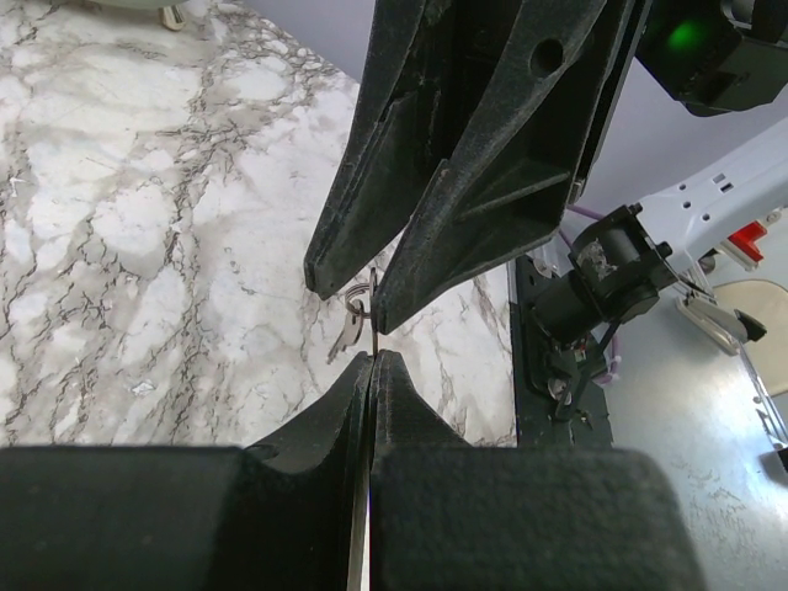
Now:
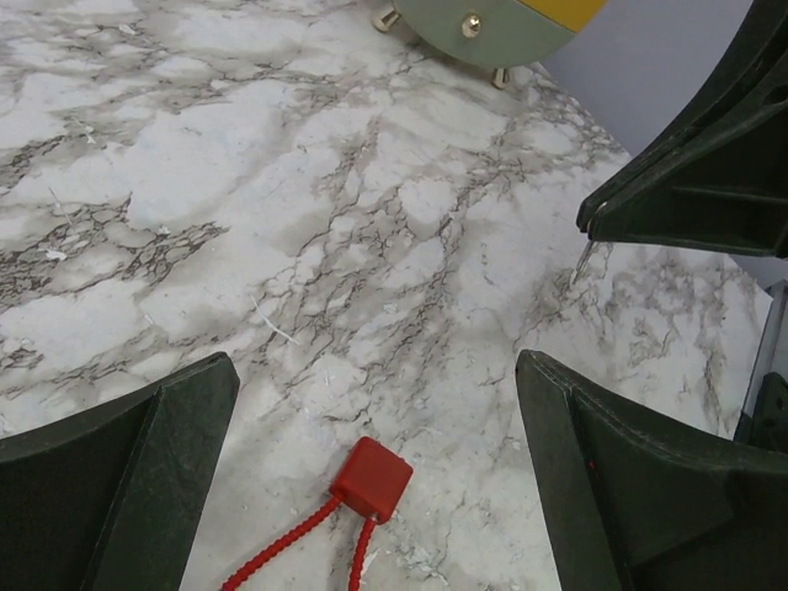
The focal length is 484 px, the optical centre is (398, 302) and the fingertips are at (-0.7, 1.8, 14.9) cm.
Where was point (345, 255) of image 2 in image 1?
[51, 350]
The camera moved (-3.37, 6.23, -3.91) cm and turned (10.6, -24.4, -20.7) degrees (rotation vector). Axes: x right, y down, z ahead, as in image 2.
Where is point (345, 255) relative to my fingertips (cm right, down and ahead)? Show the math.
In image 1: (51, 350)
Lens distortion: small
Without the rotation = (51, 350) rotated by (-10.6, 24.4, 20.7) degrees = (286, 352)
Disparity in y = 352 - 255 = 97 px
Pixels from centre = 352 - 302 = 50 px
Depth = (focal length · move down - pixels from centre · move ahead) / disparity = (484 · 6.23 - 50 · (-3.91)) / 97 = (3015.32 - (-195.5)) / 97 = 3210.82 / 97 = 33.1 cm
Right of the camera = (x - centre x) · depth / focal length = (345 - 398) · 33.1 / 484 = -3.6 cm
Down from the camera = (y - centre y) · depth / focal length = (255 - 302) · 33.1 / 484 = -3.2 cm
Offset = (right, down, depth) - fingertips = (-3.6, -3.2, 33.1) - (-0.7, 1.8, 14.9) = (-2.9, -5.0, 18.2) cm
Would the fingertips close on that exact spot? no
